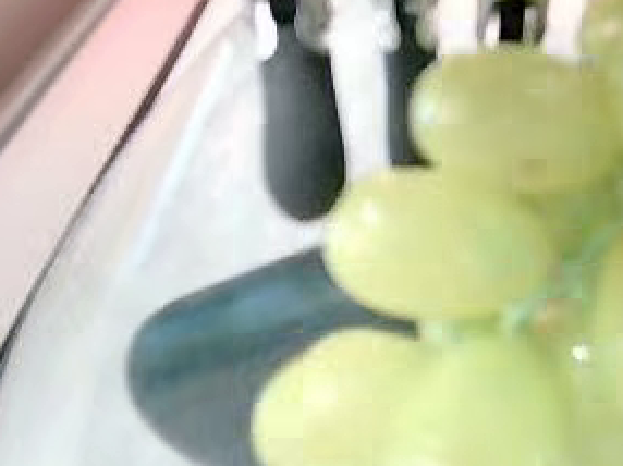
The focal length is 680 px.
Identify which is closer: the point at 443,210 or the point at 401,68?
the point at 443,210

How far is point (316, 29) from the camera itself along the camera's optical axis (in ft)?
0.37

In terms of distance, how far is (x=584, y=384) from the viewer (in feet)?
0.34

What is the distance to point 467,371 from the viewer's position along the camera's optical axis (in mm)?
108

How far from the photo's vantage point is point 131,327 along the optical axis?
0.29 meters

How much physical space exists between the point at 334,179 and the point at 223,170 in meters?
0.21

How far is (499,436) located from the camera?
0.10m

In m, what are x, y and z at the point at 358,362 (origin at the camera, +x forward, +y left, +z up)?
(0.125, -0.009, -0.023)

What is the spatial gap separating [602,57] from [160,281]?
0.751 feet

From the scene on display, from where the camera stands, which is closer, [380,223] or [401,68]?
[380,223]

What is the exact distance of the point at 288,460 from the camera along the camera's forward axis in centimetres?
12.4

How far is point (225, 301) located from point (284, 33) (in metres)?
0.14

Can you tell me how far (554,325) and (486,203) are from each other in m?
0.02

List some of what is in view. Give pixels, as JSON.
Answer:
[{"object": "grapes", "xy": [552, 292]}]

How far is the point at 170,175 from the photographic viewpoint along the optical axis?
34.7 centimetres

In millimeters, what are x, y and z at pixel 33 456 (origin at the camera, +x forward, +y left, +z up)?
(261, 91, -75)

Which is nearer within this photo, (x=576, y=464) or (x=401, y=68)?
(x=576, y=464)

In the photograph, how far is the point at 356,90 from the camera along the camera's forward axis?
29.7 cm
